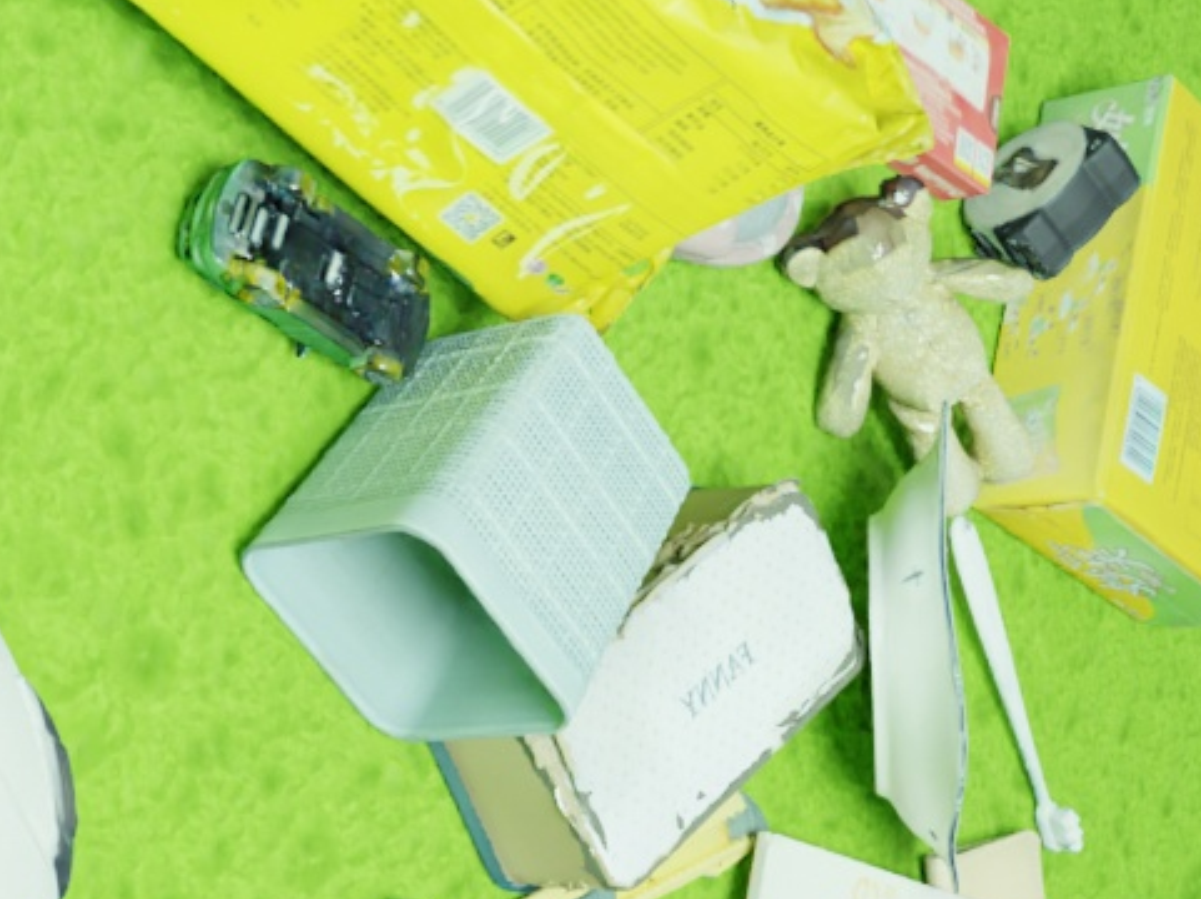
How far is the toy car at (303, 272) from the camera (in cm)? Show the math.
Opposite edges: (197, 188), (422, 352)
Physical size across the line of sight ≈ 8.7 cm
Size in pixels = √((422 - 197)² + (352 - 188)²) = 278 px
Focal length ≈ 2290 px
Distance = focal length × physical size / size in pixels = 2290 × 8.7 / 278 = 71.7 cm
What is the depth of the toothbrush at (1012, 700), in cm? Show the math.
Opposite edges: (953, 518), (1069, 853)
Physical size across the line of sight ≈ 15.6 cm
Size in pixels = √((1069 - 953)² + (853 - 518)²) = 355 px
Distance = focal length × physical size / size in pixels = 2290 × 15.6 / 355 = 100.6 cm
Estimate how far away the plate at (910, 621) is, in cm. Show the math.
Opposite edges: (934, 439), (953, 887)
Physical size across the line of sight ≈ 17.6 cm
Size in pixels = √((953 - 934)² + (887 - 439)²) = 448 px
Distance = focal length × physical size / size in pixels = 2290 × 17.6 / 448 = 90.0 cm
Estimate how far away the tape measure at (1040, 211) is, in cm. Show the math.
Opposite edges: (1104, 130), (985, 257)
Physical size across the line of sight ≈ 7.6 cm
Size in pixels = √((1104 - 985)² + (257 - 130)²) = 174 px
Distance = focal length × physical size / size in pixels = 2290 × 7.6 / 174 = 100.0 cm
